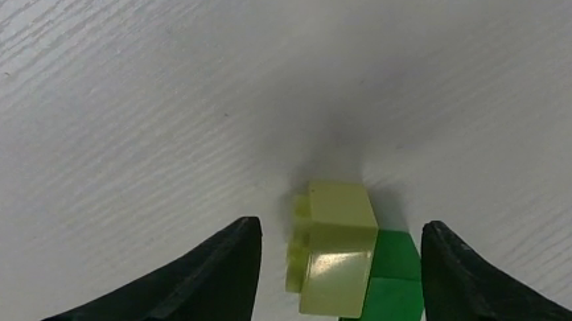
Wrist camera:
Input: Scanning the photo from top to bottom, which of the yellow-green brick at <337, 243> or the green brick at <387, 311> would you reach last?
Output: the green brick
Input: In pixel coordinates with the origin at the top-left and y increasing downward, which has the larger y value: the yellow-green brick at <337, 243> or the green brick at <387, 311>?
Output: the green brick
